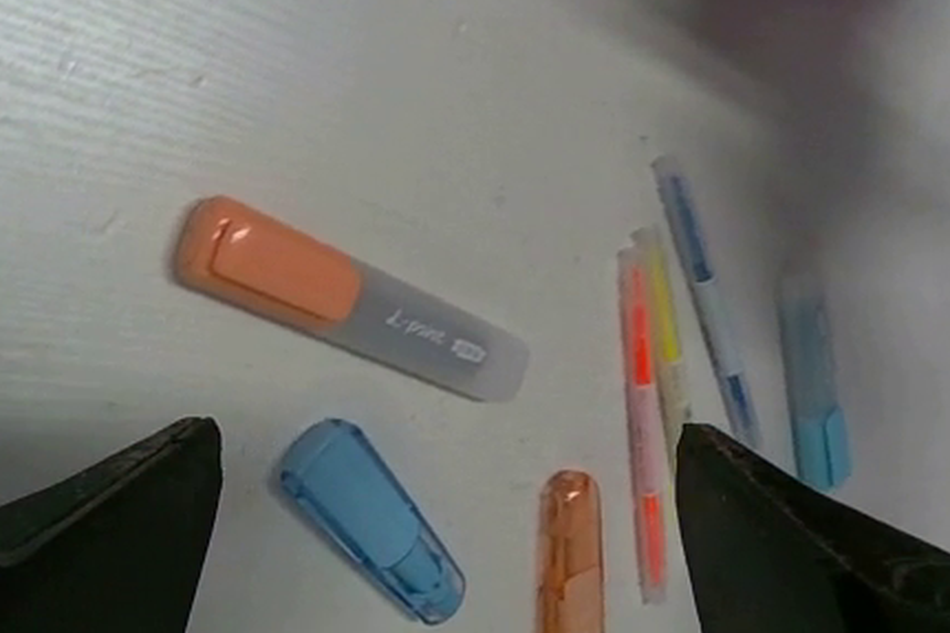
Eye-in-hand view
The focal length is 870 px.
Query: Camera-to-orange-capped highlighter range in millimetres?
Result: About 233 mm
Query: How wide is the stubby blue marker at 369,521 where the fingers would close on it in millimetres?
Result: About 26 mm
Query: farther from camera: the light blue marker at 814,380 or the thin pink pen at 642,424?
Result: The light blue marker
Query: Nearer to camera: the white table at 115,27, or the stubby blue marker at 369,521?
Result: The white table
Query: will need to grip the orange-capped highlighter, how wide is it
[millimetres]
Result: About 24 mm
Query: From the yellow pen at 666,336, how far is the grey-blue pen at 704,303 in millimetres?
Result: About 26 mm
